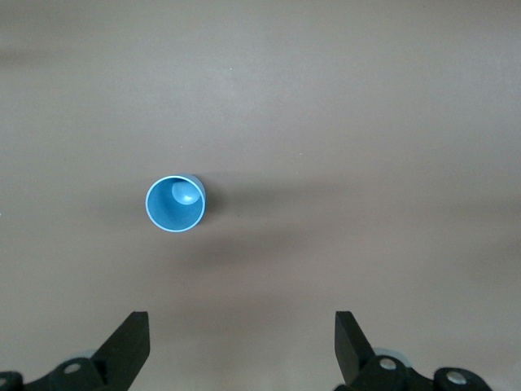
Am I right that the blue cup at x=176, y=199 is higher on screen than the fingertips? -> Yes.
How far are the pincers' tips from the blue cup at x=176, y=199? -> 38.0 centimeters.
